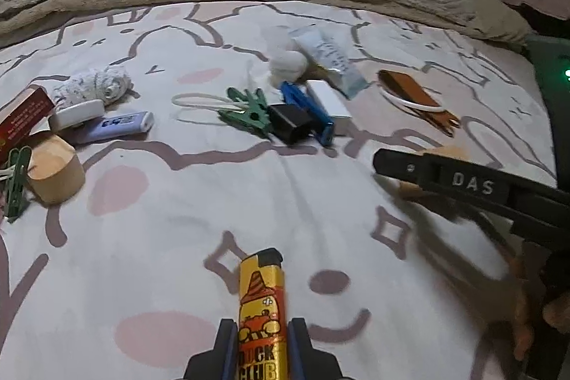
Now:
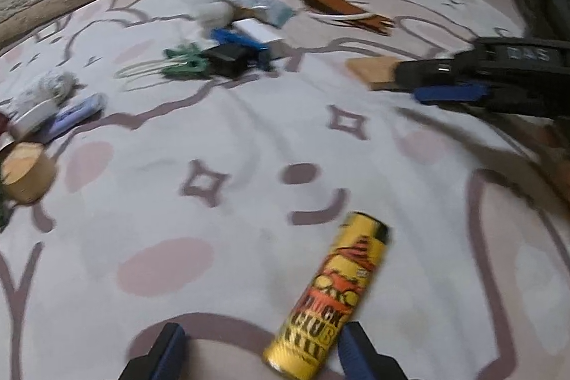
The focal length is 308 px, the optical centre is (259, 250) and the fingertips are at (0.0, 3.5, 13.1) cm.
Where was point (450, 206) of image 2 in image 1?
[460, 355]
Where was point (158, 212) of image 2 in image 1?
[177, 278]
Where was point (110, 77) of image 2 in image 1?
[167, 98]
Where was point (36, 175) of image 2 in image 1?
[61, 182]
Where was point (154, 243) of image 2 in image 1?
[163, 309]
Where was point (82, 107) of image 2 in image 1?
[129, 121]
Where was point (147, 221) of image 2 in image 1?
[163, 282]
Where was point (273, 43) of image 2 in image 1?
[340, 119]
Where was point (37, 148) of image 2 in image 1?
[70, 151]
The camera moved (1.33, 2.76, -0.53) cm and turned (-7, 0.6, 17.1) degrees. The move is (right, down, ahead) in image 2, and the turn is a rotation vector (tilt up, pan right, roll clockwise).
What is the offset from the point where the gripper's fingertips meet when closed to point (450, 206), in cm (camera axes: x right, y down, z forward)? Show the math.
In image 1: (460, 355)
Lens distortion: too large to triangulate
Estimated depth: about 14.4 cm
Right of the camera: about 10.5 cm
Down from the camera: about -2.4 cm
From the fingertips = (right, down, depth) - fingertips = (10.5, -2.4, 14.4) - (0.0, 3.5, 13.1) = (10.5, -5.9, 1.3) cm
Is that point where the fingertips would close? no
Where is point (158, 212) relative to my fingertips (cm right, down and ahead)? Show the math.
In image 1: (177, 278)
Lens distortion: small
Without the rotation = (177, 278) rotated by (7, -0.6, -17.1) degrees = (181, 264)
Shift in y = 264 - 212 = 52 px
Pixels from centre = 264 - 250 = 14 px
Depth = (focal length * move down - pixels from centre * move ahead) / shift = (308 * 2.76 - 14 * (-0.53)) / 52 = (850.08 - (-7.42)) / 52 = 857.5 / 52 = 16.5 cm
Right of the camera: about -5.6 cm
Down from the camera: about -2.1 cm
From the fingertips = (right, down, depth) - fingertips = (-5.6, -2.1, 16.5) - (0.0, 3.5, 13.1) = (-5.6, -5.6, 3.4) cm
Is that point where the fingertips would close? no
